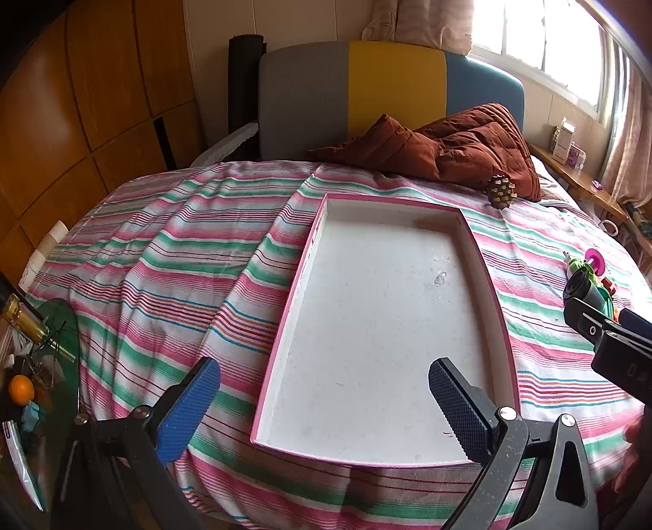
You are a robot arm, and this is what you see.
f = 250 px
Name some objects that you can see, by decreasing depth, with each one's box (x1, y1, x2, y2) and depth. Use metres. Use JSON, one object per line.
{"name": "brown puffer jacket", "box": [310, 104, 541, 201], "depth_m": 0.394}
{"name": "brown massage ball", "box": [487, 175, 517, 210], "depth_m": 0.342}
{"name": "white shallow box", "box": [251, 194, 519, 467], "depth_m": 0.244}

